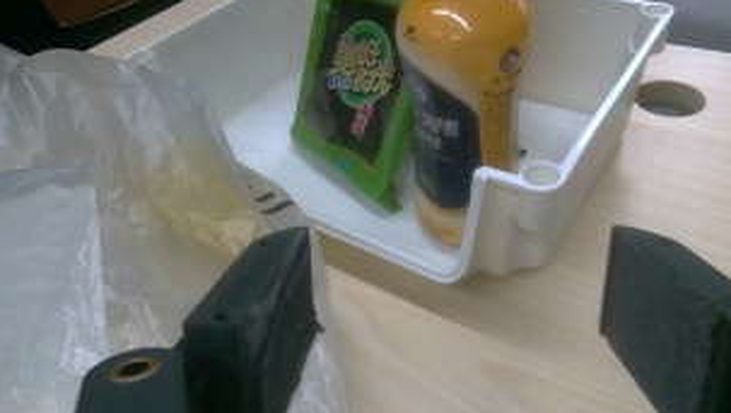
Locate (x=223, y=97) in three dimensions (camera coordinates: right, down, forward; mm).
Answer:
(-108, -83, 417)

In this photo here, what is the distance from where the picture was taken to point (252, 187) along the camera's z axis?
0.803 ft

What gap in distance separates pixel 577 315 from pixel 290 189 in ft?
0.65

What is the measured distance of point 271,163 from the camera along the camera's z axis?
1.253 feet

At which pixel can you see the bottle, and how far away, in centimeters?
[462,71], 21.6 centimeters

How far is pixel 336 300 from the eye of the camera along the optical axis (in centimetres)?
28.4

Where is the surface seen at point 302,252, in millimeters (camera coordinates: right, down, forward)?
(-11, 8, 95)

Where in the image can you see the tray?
(577, 141)

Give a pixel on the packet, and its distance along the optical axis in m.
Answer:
[353,71], 0.328 m

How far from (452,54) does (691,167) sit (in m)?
0.20

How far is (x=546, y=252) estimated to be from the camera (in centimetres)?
26.0

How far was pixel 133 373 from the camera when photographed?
0.07 meters

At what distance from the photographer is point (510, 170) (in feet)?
0.86

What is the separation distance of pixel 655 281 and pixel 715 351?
1.7 centimetres

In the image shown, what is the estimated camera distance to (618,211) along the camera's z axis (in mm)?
298

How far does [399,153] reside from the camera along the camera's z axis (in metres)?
0.30

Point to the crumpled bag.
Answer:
(49,254)

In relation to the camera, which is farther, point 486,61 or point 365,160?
point 365,160

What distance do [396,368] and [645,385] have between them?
17.4cm

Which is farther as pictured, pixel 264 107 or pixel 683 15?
pixel 683 15

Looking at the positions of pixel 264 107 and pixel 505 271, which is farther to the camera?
pixel 264 107
